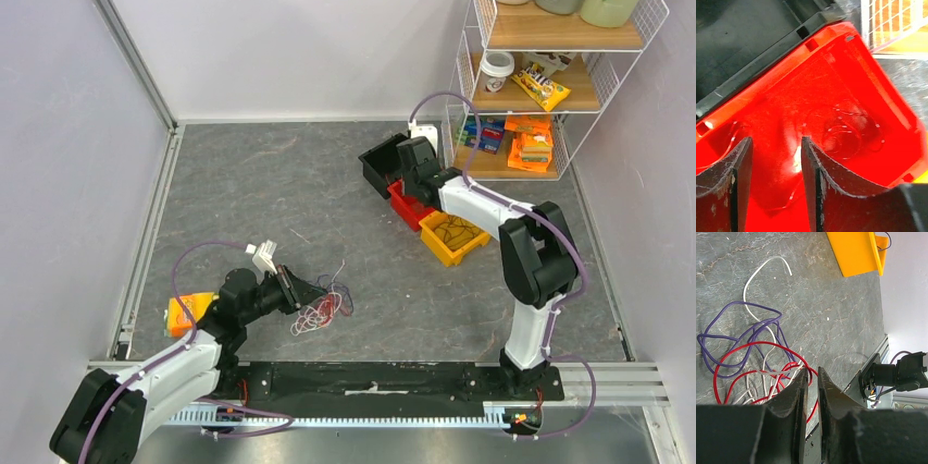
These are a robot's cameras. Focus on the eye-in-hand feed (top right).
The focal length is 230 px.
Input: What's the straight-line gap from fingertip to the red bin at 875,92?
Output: About 101 mm.
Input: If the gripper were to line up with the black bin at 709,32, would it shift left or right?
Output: Left.
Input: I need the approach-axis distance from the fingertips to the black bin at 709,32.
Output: About 119 mm.
